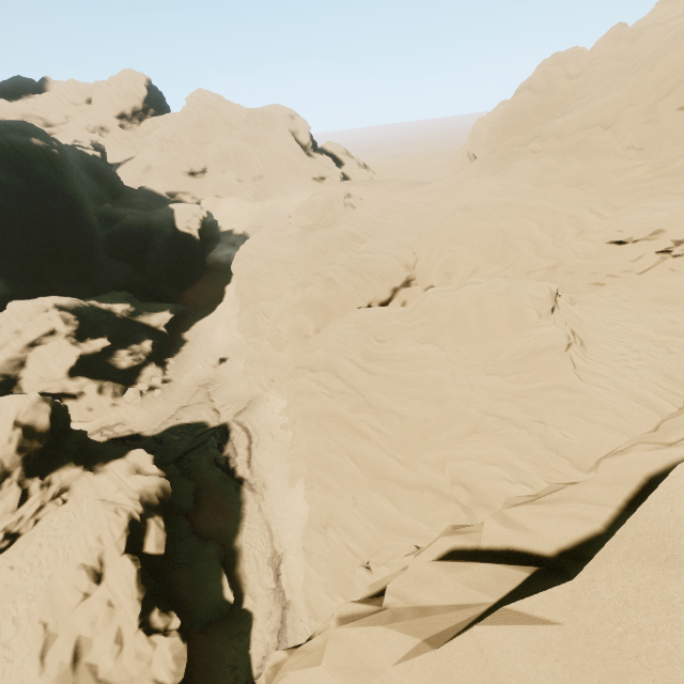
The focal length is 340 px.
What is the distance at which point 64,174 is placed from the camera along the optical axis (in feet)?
150

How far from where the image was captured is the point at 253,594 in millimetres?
20641

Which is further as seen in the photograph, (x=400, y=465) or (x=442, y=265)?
(x=442, y=265)

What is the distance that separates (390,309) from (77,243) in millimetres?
47271

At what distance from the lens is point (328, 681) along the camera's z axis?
4.64 meters

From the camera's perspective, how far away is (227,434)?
31953 millimetres

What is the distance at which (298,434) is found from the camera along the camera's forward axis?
82.9ft

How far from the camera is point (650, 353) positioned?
14695mm

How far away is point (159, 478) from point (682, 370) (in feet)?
94.6

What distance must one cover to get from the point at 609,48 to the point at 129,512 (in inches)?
1653

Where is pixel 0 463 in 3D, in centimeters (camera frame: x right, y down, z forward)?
(-1924, 683, 1927)

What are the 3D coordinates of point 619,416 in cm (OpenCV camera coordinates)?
(1012, 271, 1248)

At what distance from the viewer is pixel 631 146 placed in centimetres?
2048

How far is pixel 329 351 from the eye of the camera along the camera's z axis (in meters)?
23.2

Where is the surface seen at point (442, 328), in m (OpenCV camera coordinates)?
(5.90, -0.78, 19.98)

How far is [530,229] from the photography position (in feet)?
71.2

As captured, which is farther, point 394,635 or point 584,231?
point 584,231

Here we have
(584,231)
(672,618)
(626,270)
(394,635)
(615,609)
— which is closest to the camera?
(672,618)

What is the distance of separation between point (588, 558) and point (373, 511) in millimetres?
13841

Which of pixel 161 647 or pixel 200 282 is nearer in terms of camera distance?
pixel 161 647

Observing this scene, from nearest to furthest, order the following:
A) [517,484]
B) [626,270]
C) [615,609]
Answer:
[615,609] → [517,484] → [626,270]

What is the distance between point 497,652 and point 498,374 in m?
15.0

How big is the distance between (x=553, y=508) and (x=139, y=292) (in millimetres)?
60393
